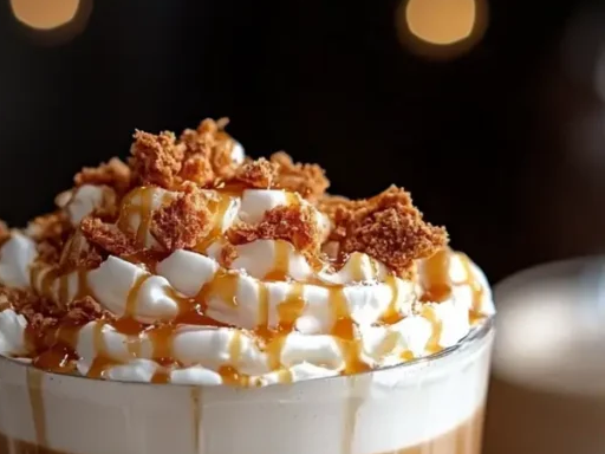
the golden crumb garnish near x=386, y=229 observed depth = 379 mm
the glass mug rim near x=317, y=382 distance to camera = 369 mm
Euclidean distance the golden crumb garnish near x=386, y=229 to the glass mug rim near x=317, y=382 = 28 mm
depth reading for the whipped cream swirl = 371 mm
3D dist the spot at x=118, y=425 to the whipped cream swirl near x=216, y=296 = 24 mm
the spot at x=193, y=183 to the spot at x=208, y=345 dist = 31 mm
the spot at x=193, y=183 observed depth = 384 mm
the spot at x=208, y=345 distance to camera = 367 mm
